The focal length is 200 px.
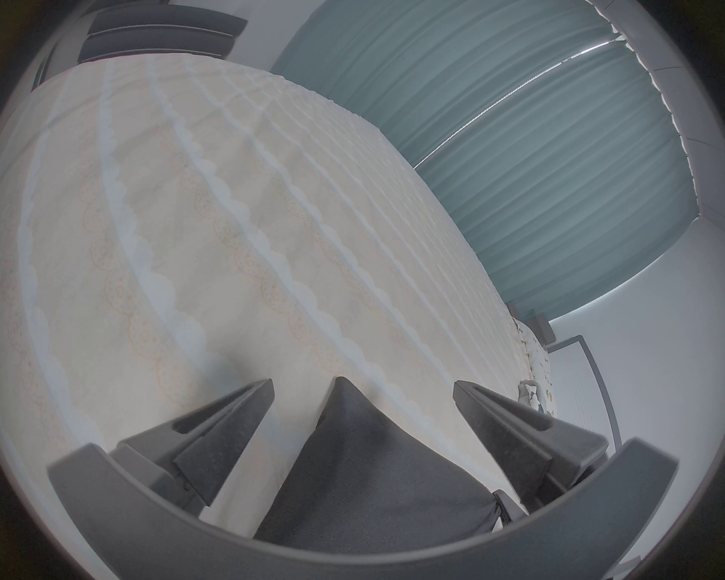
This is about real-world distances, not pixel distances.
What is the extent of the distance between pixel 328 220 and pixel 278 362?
153 millimetres

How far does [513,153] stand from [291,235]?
1.516 m

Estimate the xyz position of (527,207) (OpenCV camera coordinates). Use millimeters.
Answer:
(1130, -565, 1021)

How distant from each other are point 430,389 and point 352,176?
330 mm

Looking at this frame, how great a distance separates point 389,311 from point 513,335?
40.25 inches

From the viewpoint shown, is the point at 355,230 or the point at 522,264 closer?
the point at 355,230

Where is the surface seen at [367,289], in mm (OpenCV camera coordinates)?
(6, -1, 197)

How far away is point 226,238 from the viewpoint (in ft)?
0.379

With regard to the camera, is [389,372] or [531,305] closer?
[389,372]

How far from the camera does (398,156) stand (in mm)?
822

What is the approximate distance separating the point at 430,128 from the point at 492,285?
42.79 inches

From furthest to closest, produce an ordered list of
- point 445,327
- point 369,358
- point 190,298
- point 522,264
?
point 522,264, point 445,327, point 369,358, point 190,298

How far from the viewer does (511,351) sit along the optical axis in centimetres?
64.6

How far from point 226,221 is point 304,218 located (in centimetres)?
7.5

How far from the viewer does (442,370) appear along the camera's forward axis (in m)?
0.229

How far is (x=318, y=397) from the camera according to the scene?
0.115 metres

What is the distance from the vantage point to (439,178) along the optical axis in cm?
118.6

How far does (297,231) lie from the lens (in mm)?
165

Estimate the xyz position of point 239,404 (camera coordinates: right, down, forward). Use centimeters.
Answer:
(-4.9, 4.7, 6.5)

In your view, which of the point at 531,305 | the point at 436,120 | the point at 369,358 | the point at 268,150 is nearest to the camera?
the point at 369,358

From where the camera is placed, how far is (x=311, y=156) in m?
0.242

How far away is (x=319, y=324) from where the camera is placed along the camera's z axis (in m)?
0.140
